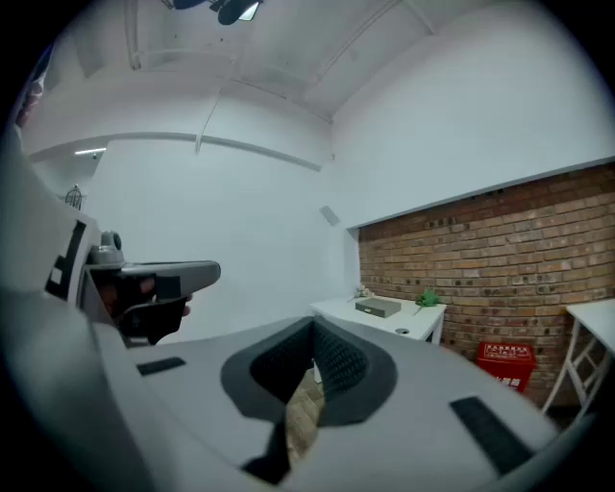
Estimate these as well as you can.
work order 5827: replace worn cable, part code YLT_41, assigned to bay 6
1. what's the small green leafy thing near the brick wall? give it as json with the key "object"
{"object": "plant"}
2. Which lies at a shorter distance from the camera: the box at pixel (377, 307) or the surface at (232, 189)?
the box at pixel (377, 307)
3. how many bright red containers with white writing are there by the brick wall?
just one
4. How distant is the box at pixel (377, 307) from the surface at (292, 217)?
98.8 cm
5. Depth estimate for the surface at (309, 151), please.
143.1 cm
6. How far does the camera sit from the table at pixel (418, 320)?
60.6 cm
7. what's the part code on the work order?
the part code is YLT_41.
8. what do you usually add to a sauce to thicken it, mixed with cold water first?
cornstarch
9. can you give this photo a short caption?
gripper's view of a white-walled room
